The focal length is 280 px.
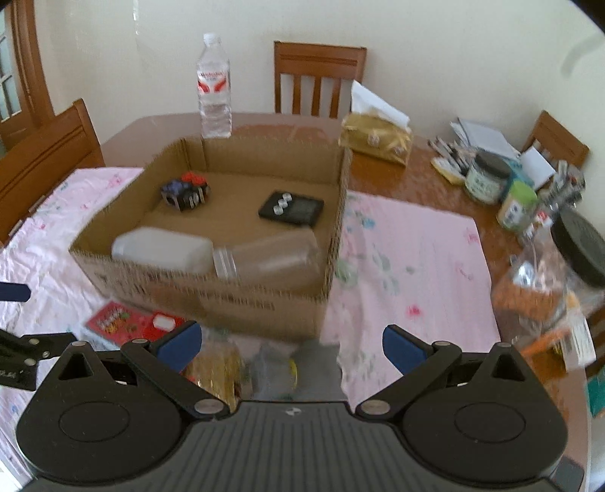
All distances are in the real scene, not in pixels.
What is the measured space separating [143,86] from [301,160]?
138.4cm

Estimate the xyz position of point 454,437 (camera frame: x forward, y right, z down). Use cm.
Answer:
(4.1, 3.2, 3.5)

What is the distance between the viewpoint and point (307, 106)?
112.1cm

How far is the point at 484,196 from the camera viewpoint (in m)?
0.389

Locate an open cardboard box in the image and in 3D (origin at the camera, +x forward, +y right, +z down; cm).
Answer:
(211,299), at (20.7, -6.1, 3.0)

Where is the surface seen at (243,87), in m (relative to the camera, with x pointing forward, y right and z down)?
(1.134, -0.231, -0.809)

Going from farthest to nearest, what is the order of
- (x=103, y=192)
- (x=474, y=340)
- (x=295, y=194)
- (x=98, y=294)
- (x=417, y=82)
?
(x=417, y=82)
(x=103, y=192)
(x=295, y=194)
(x=98, y=294)
(x=474, y=340)

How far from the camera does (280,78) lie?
1023 millimetres

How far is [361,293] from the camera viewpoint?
0.929ft

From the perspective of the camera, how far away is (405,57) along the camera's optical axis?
0.899 metres

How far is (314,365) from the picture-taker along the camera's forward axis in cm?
19.5

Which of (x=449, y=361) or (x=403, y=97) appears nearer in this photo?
(x=449, y=361)

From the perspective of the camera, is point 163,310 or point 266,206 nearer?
point 163,310

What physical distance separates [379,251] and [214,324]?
0.201m

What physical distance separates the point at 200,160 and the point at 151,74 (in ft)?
4.026

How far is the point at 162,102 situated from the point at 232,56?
0.480 m

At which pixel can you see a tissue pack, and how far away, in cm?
(374,138), 45.0 cm

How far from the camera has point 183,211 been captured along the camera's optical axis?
0.343 meters

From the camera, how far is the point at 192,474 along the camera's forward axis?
0.114 ft

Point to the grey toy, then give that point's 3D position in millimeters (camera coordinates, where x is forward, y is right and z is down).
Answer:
(313, 363), at (196, 15, 76)
